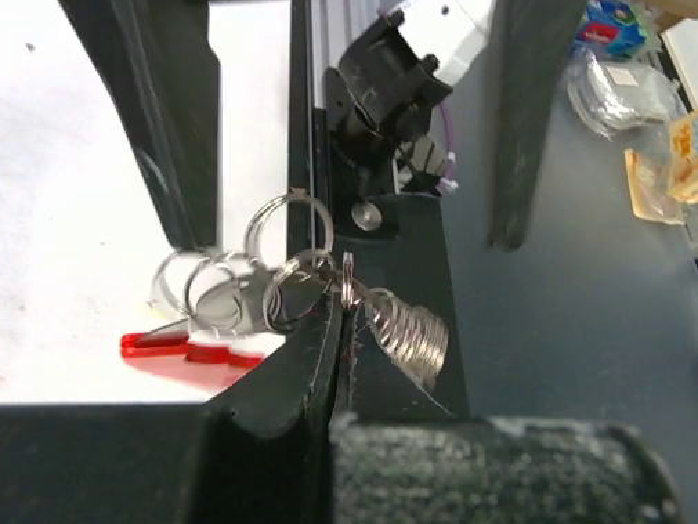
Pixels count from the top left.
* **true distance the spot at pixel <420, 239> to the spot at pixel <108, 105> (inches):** 12
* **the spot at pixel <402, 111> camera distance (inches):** 17
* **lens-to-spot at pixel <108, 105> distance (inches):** 19
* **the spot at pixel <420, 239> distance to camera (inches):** 21
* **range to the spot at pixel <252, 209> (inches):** 19
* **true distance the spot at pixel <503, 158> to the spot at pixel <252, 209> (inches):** 15
